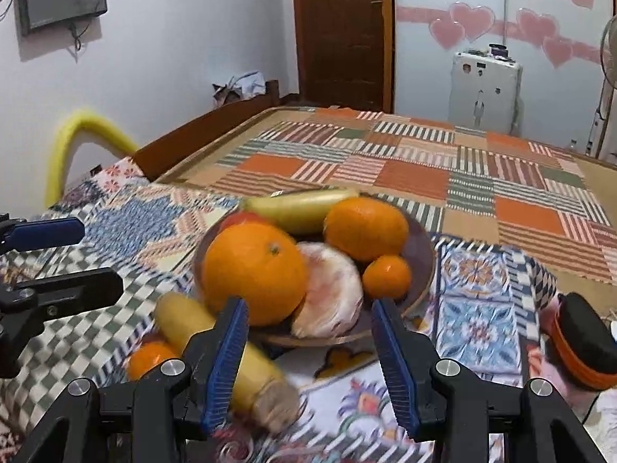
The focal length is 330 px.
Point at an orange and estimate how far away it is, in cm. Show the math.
Position in the image: (253, 261)
Endpoints: (205, 256), (306, 290)
Apparent size = sqrt((306 - 205)**2 + (290 - 256)**2) = 107 px
Actual size ~ 6.5 cm
Depth = focal length * actual size / apparent size = 330 * 6.5 / 107 = 20.0 cm
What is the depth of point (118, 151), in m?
1.347
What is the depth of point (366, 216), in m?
0.230
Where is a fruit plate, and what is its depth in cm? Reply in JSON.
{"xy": [417, 251], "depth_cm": 25.2}
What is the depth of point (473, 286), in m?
0.245
